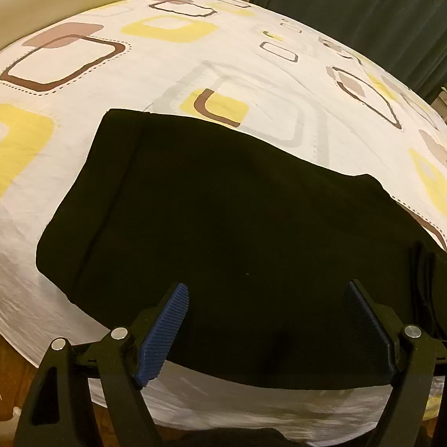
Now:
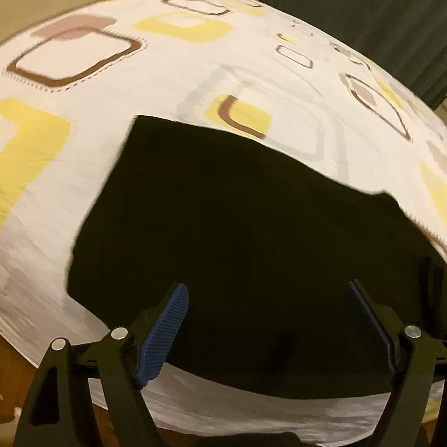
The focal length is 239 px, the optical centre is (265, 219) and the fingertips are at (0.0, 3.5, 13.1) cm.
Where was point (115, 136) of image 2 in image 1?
[92, 130]
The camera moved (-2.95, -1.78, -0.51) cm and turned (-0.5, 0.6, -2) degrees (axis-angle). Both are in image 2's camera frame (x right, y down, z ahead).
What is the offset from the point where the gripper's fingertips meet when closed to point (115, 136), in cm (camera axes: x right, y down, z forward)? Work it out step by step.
Same point in image 1: (92, 130)
Lens distortion: too large to triangulate
Depth by eye ≈ 19.4 cm
Right of the camera ≈ -15.1 cm
Down from the camera ≈ -8.4 cm
Offset = (right, down, depth) - fingertips = (-15.1, -8.4, 19.4) - (0.0, 3.5, 13.1) = (-15.1, -11.9, 6.3) cm
Would the fingertips close on that exact spot? no
